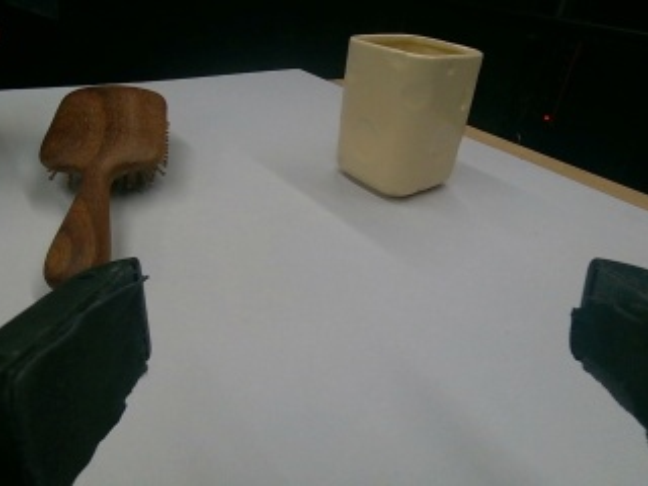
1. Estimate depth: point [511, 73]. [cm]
156.4 cm.
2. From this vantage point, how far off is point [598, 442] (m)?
0.186 m.
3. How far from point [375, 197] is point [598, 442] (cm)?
22.4 cm
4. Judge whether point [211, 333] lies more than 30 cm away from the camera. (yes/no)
no
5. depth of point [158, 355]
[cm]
It's roughly 20.5 cm from the lens.
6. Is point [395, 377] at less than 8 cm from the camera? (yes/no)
no
